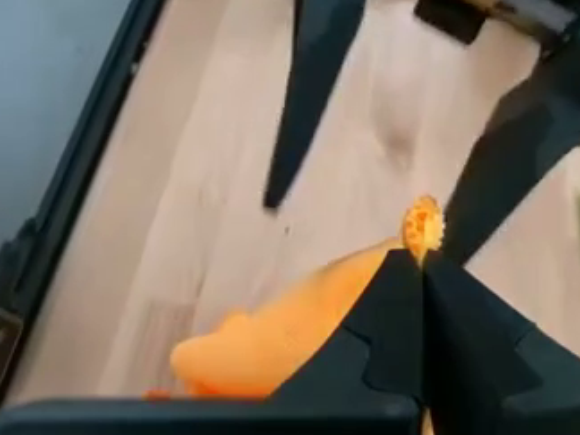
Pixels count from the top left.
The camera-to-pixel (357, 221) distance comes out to 458 mm.
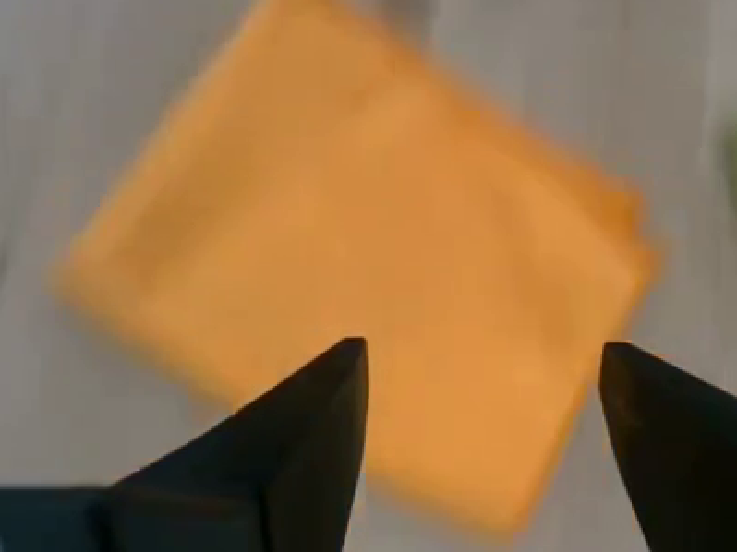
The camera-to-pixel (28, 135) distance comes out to 244 mm.
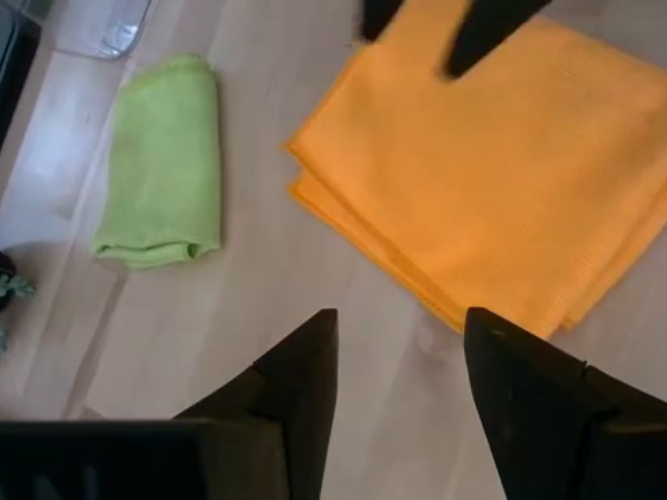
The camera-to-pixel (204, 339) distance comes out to 327 mm.
